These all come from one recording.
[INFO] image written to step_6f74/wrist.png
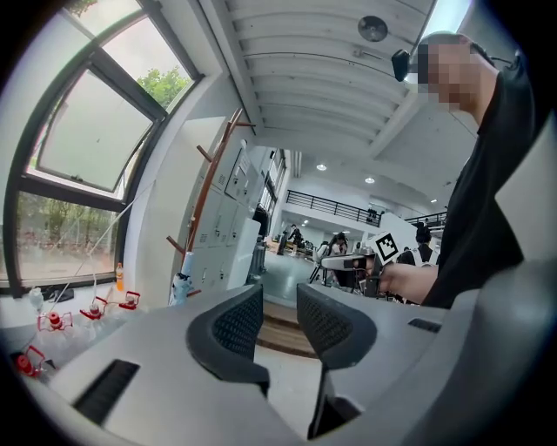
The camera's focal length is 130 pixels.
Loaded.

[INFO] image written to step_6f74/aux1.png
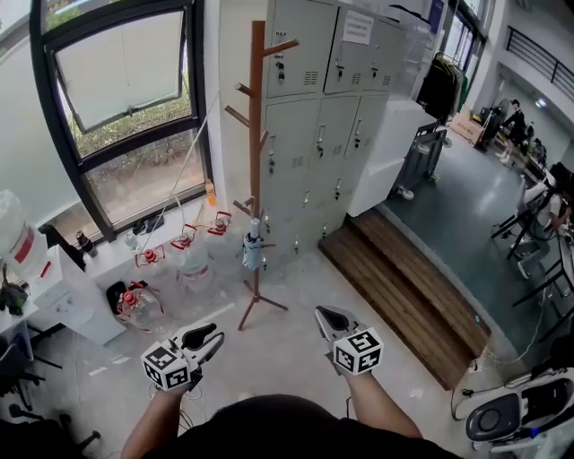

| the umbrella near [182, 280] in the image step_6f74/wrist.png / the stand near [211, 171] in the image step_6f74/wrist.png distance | 0.47 m |
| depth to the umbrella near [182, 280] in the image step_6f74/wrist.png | 0.43 m |
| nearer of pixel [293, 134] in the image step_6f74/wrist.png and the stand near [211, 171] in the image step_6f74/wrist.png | The stand near [211, 171] in the image step_6f74/wrist.png |
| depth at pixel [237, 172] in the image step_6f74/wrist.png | 1.10 m |
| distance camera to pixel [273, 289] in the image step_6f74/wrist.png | 2.29 m |
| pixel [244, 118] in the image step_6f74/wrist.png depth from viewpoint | 1.65 m |
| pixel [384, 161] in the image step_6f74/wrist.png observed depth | 1.91 m |
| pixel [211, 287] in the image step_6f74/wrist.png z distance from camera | 1.14 m |
